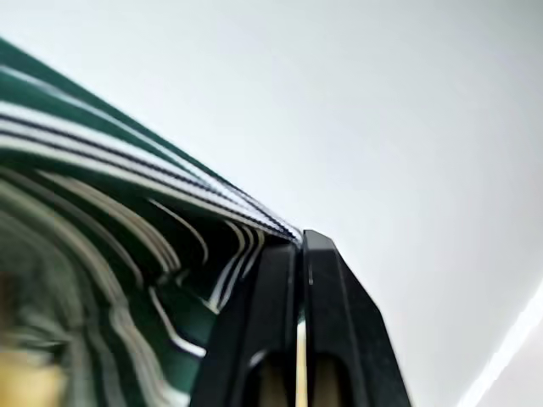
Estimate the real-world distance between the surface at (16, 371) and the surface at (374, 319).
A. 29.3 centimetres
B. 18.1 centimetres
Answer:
A
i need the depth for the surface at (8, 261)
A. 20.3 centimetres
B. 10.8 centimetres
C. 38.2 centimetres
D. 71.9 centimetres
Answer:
A
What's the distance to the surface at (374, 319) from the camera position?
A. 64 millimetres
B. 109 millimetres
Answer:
A
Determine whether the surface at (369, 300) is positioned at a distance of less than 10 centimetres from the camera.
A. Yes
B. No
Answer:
A
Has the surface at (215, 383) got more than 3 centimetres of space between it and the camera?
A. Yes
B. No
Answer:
A
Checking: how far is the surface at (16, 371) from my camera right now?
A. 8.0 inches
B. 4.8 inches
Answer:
A
